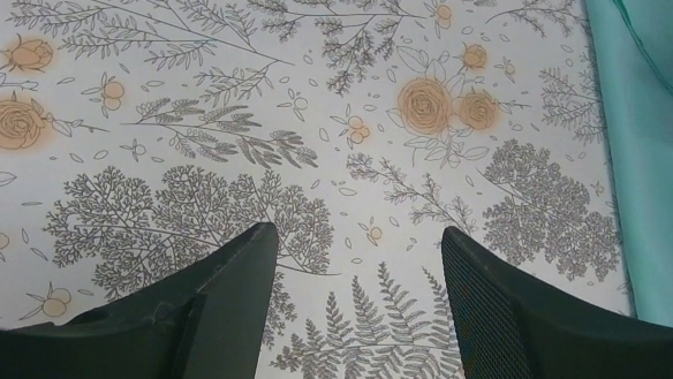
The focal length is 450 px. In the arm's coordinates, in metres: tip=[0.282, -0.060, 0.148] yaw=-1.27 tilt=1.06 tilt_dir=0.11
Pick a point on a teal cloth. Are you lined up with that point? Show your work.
Teal cloth: at (672, 149)
Going straight down, the gripper lands at: (289, 242)
Gap right in the picture: about 0.301 m
Gap up in the picture: about 0.074 m
Picture right, in the arm's axes = (cos(yaw), sin(yaw)) = (cos(-1.27), sin(-1.27)) = (0.296, -0.955)
Picture up, in the arm's axes = (-sin(yaw), cos(yaw)) = (0.955, 0.296)
Move = gap right * picture right + gap up * picture up = 0.301 * (0.296, -0.955) + 0.074 * (0.955, 0.296) = (0.160, -0.266) m
Goal = tip + move = (0.282, -0.060) + (0.160, -0.266) = (0.442, -0.326) m
Distance to move = sqrt(0.160^2 + (-0.266)^2) = 0.310 m
Lined up (within 0.02 m)? 0.310 >= 0.02, so no
